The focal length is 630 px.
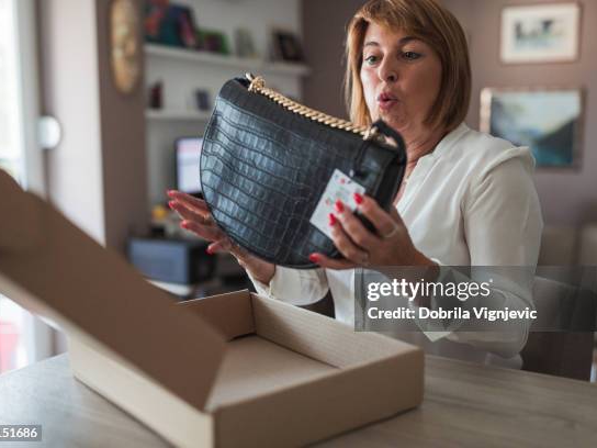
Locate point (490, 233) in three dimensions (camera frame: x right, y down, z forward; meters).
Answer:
(0.36, 0.02, 1.17)

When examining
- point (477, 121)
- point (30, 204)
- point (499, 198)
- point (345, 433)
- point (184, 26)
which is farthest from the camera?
point (477, 121)

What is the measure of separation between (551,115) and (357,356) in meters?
3.86

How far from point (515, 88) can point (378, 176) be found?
3898 millimetres

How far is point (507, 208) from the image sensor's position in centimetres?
117

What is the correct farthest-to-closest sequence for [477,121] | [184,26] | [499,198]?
1. [477,121]
2. [184,26]
3. [499,198]

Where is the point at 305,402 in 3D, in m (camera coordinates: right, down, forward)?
(0.01, 0.19, 0.67)

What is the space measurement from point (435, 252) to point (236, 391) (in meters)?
0.60

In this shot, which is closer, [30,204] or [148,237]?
[30,204]

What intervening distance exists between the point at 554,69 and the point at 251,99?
12.5ft

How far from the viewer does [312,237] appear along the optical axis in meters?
0.81

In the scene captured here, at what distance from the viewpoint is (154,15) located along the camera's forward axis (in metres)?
3.45

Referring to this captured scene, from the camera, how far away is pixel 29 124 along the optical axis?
118 inches

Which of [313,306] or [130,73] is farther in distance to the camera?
[130,73]

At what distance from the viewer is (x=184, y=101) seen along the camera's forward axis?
3794mm

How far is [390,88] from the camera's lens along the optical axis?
4.17ft

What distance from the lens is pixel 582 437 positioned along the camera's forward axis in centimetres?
71

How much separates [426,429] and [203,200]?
1.64 ft

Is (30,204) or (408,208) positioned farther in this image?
(408,208)

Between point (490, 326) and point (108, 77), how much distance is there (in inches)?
93.6

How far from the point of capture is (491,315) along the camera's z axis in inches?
42.7

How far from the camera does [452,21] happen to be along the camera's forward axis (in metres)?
1.28

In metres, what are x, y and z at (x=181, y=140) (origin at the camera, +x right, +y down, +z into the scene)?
(-0.67, -0.48, 3.59)
